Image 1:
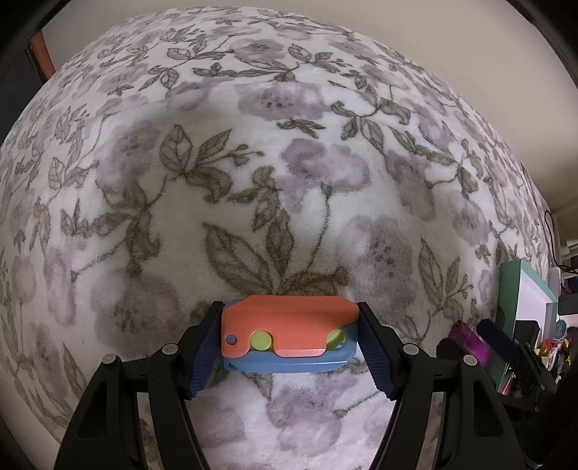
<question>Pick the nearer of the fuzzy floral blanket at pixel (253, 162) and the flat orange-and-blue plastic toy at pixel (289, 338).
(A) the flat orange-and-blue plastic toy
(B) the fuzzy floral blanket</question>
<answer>(A)</answer>
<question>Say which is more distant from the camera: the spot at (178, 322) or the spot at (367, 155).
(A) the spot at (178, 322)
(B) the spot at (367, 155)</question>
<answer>(B)</answer>
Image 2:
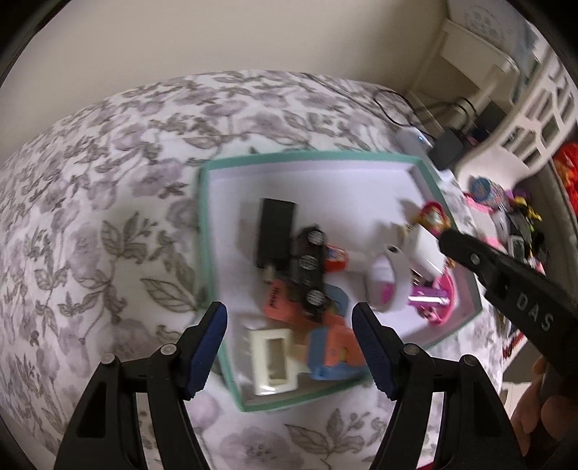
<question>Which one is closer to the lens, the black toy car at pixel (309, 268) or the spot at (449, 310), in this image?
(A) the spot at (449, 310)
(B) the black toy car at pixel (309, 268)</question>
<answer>(B)</answer>
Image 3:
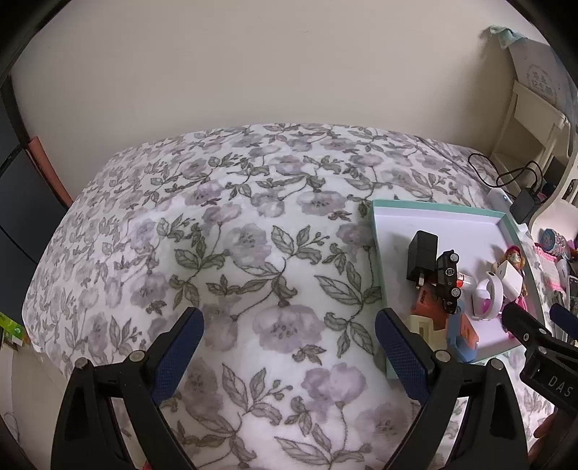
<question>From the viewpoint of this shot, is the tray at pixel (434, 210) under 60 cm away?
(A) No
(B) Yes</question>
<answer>(B)</answer>
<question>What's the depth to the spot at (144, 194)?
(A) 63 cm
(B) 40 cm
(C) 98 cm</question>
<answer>(B)</answer>
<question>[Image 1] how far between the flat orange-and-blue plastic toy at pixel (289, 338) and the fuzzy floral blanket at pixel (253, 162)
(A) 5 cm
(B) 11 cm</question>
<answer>(B)</answer>
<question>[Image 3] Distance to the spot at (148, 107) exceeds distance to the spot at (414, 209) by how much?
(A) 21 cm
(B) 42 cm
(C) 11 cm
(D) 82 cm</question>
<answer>(A)</answer>
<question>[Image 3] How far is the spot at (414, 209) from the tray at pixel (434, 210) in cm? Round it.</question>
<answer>4 cm</answer>
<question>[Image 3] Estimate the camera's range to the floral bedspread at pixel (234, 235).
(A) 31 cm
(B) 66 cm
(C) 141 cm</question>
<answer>(A)</answer>
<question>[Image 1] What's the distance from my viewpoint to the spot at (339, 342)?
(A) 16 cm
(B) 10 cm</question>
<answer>(B)</answer>
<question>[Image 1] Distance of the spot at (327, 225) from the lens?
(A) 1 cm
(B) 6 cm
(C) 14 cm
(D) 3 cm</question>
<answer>(C)</answer>
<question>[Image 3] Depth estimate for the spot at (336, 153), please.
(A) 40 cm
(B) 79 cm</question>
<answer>(A)</answer>
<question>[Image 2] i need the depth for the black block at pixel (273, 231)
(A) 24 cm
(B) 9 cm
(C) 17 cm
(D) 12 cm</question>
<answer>(C)</answer>
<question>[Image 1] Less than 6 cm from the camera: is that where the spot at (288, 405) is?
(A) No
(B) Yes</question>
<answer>(A)</answer>
